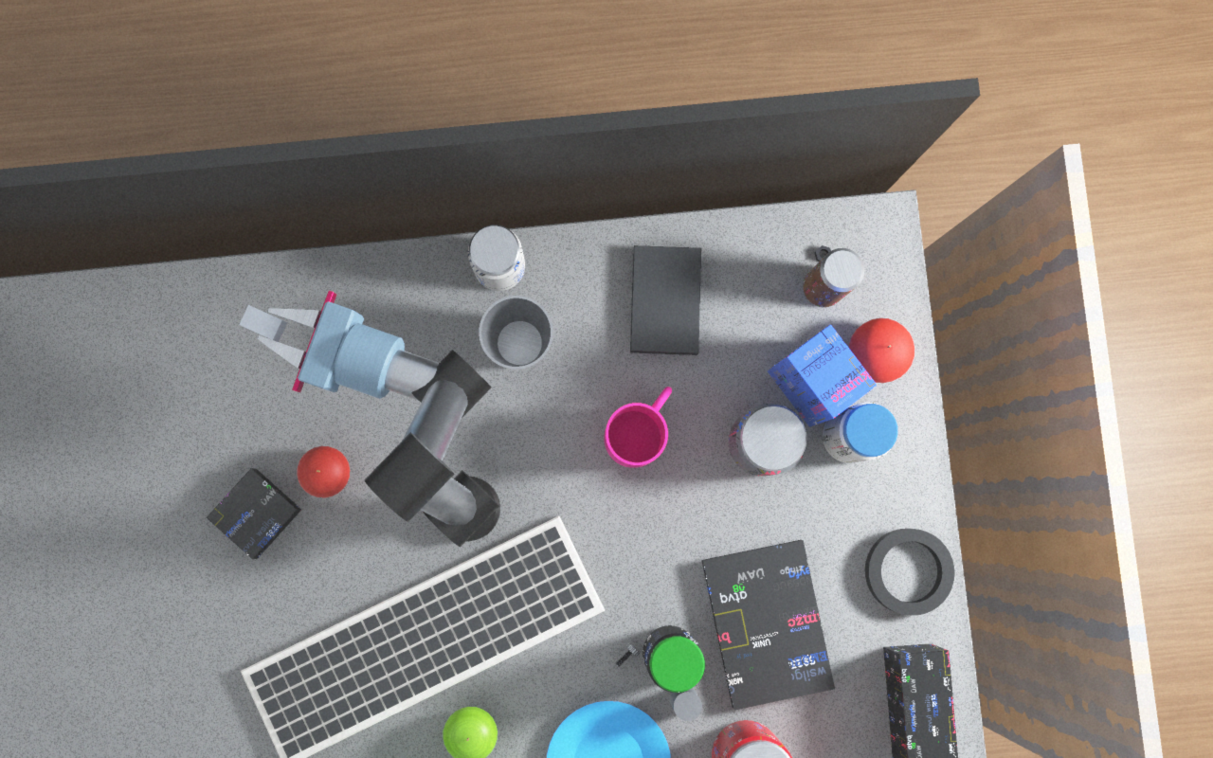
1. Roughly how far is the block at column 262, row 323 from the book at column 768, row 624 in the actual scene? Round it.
Approx. 0.7 meters.
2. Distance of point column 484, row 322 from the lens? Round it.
Approx. 1.7 meters.
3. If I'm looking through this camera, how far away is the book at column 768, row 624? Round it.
Approx. 1.7 meters.
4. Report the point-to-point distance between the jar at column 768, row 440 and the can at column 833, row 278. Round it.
Approx. 0.2 meters.
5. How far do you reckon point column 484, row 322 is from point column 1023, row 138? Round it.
Approx. 1.3 meters.
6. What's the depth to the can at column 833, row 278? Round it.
Approx. 1.7 meters.
